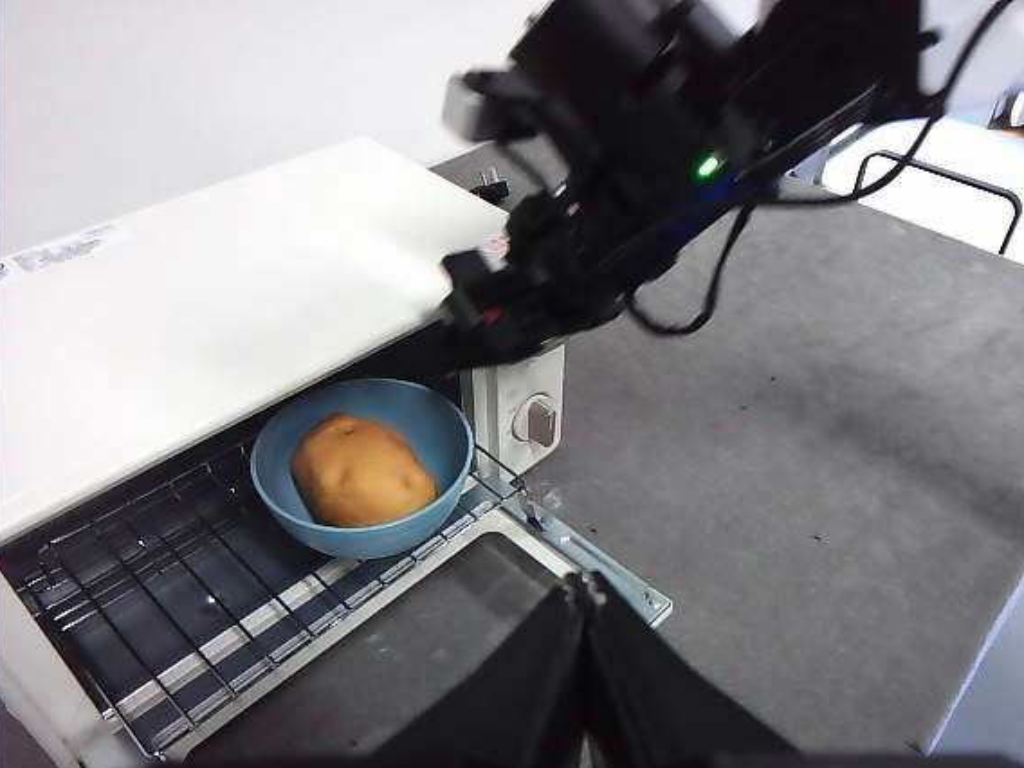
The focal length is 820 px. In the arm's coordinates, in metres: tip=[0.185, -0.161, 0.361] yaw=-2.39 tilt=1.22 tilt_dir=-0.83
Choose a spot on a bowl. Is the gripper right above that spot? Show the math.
Bowl: pixel (455, 455)
Where the gripper would land: below the picture
Offset right in the picture ≈ -0.076 m
Offset up in the picture ≈ 0.302 m
Picture right, in the arm's axes = (cos(yaw), sin(yaw)) = (cos(-2.39), sin(-2.39)) = (-0.731, -0.683)
Picture up, in the arm's axes = (-sin(yaw), cos(yaw)) = (0.683, -0.731)
Move = offset right × picture right + offset up × picture up = -0.076 × (-0.731, -0.683) + 0.302 × (0.683, -0.731) = (0.262, -0.169) m
Target = tip + move = (0.185, -0.161) + (0.262, -0.169) = (0.447, -0.330) m
Length of the move = √(0.262² + (-0.169)²) = 0.312 m
Lined up (within 0.02 m)? 0.312 ≥ 0.02, so no
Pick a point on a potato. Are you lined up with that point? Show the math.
Potato: pixel (363, 469)
Where the gripper would land: below the picture
Offset right in the picture ≈ -0.121 m
Offset up in the picture ≈ 0.262 m
Picture right, in the arm's axes = (cos(yaw), sin(yaw)) = (cos(-2.39), sin(-2.39)) = (-0.731, -0.683)
Picture up, in the arm's axes = (-sin(yaw), cos(yaw)) = (0.683, -0.731)
Move = offset right × picture right + offset up × picture up = -0.121 × (-0.731, -0.683) + 0.262 × (0.683, -0.731) = (0.267, -0.109) m
Target = tip + move = (0.185, -0.161) + (0.267, -0.109) = (0.452, -0.270) m
Length of the move = √(0.267² + (-0.109)²) = 0.288 m
Lined up (within 0.02 m)? 0.288 ≥ 0.02, so no
